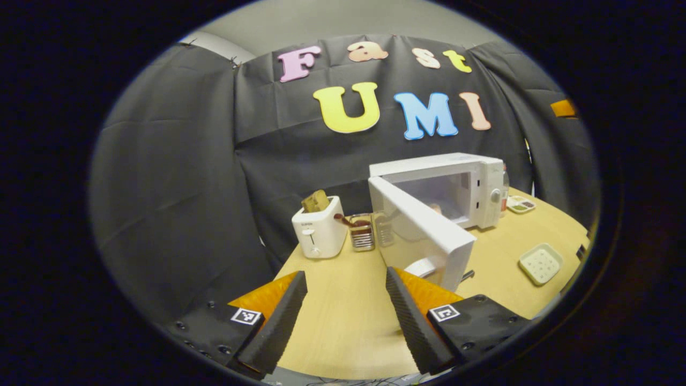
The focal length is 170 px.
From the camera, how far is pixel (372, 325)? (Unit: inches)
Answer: Maybe 10.3 in.
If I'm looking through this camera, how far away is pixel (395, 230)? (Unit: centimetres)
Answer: 27.4 cm or so.
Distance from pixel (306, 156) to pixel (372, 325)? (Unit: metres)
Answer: Roughly 0.847 m.
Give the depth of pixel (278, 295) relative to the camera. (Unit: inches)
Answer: Roughly 3.7 in.
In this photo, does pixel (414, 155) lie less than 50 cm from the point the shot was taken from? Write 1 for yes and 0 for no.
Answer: 0
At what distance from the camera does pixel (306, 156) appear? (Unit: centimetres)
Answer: It's about 85.9 cm away.
